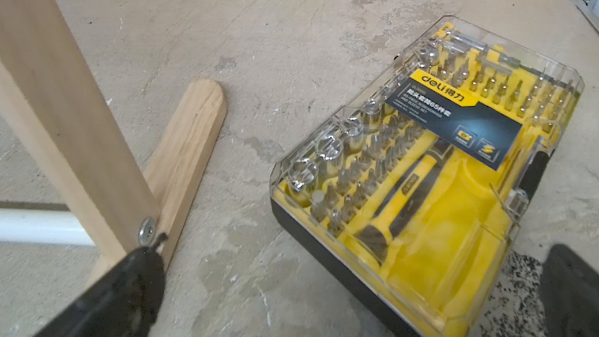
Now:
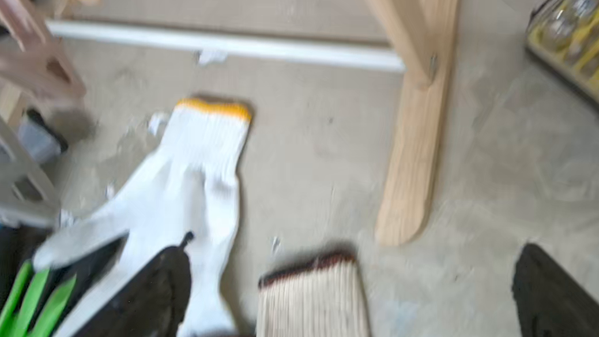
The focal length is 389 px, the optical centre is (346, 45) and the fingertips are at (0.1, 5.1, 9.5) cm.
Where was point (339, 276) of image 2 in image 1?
out of view
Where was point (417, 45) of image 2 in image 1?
[111, 205]
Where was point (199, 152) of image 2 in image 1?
out of view
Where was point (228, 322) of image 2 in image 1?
out of view
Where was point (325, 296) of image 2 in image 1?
out of view
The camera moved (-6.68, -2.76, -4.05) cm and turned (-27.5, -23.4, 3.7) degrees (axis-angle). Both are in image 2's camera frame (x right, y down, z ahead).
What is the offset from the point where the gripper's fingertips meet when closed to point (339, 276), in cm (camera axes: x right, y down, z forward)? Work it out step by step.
Match in image 1: out of view, so can't triangulate
Depth by eye ≈ 24.1 cm
Right of the camera ≈ -0.4 cm
Down from the camera ≈ 13.4 cm
From the fingertips = (right, down, depth) − fingertips = (-0.4, 13.4, 24.1) − (0.1, 5.1, 9.5) = (-0.5, 8.3, 14.6) cm
Between the fingers? no
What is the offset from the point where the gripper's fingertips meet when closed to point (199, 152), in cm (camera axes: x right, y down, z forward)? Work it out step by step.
Match in image 1: out of view, so can't triangulate
Depth by eye ≈ 30.7 cm
Right of the camera ≈ -11.7 cm
Down from the camera ≈ 7.8 cm
From the fingertips = (right, down, depth) − fingertips = (-11.7, 7.8, 30.7) − (0.1, 5.1, 9.5) = (-11.8, 2.7, 21.2) cm
Between the fingers? no
